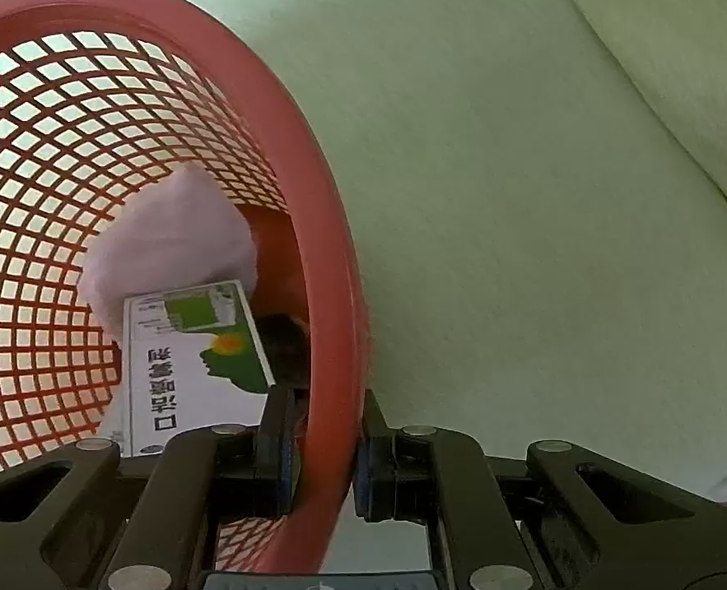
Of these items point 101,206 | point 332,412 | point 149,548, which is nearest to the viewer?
point 149,548

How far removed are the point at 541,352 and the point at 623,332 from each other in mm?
50

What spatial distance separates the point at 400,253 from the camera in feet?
1.085

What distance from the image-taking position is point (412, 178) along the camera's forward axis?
0.333 m

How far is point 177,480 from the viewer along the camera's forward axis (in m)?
0.077

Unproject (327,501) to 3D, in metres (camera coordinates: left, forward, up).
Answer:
(0.006, 0.105, -0.037)

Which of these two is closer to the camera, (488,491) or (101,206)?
(488,491)

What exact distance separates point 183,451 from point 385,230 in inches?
10.04

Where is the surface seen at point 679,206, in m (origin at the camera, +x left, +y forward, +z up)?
(-0.189, 0.322, 0.049)

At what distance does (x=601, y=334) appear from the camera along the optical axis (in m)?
0.320

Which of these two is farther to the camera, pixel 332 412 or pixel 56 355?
pixel 56 355

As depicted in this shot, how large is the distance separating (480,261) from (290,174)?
0.753ft

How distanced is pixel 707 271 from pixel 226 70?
1.019 feet

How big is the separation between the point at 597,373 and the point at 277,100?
0.266 metres

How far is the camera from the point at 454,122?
1.096 ft

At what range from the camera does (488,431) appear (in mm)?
321

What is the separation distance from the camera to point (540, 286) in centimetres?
32.4

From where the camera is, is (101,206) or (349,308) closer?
(349,308)

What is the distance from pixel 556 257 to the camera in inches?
12.79

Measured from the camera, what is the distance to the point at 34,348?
0.229 meters

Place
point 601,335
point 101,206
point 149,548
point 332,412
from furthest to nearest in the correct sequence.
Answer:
point 601,335 > point 101,206 > point 332,412 > point 149,548

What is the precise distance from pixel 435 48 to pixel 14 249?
258 mm

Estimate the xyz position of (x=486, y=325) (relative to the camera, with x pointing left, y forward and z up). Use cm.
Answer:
(-6.7, 32.5, -1.7)
